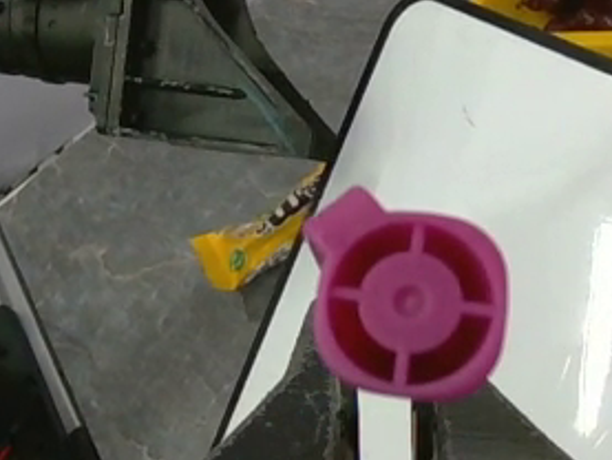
[request] Check whether the magenta marker at (414, 293) measures more than 0.03 metres from side to side. Format: JSON
[reply] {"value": false}
